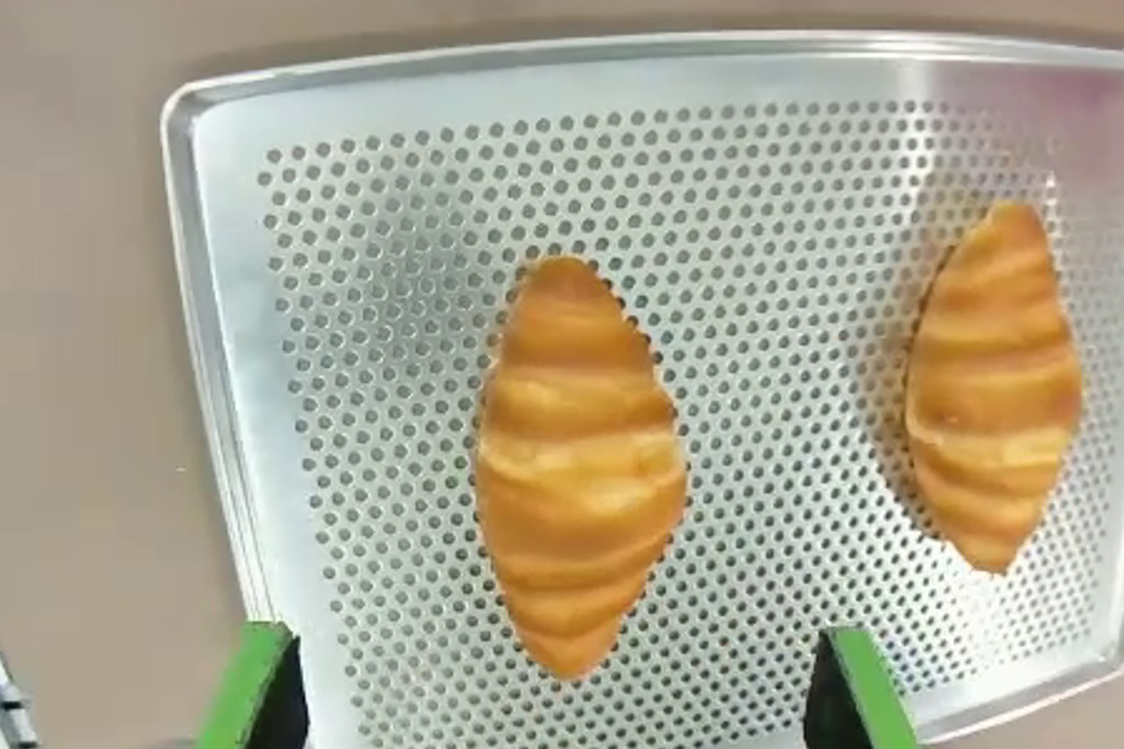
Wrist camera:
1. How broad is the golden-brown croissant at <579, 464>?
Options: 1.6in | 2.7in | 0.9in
2.7in
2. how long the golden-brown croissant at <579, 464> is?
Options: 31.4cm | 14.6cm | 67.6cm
14.6cm
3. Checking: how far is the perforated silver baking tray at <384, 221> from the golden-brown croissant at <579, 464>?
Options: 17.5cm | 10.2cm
10.2cm
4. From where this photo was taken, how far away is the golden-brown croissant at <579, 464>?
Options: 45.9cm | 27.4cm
27.4cm
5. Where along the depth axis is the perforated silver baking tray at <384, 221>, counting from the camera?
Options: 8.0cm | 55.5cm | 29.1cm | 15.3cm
29.1cm
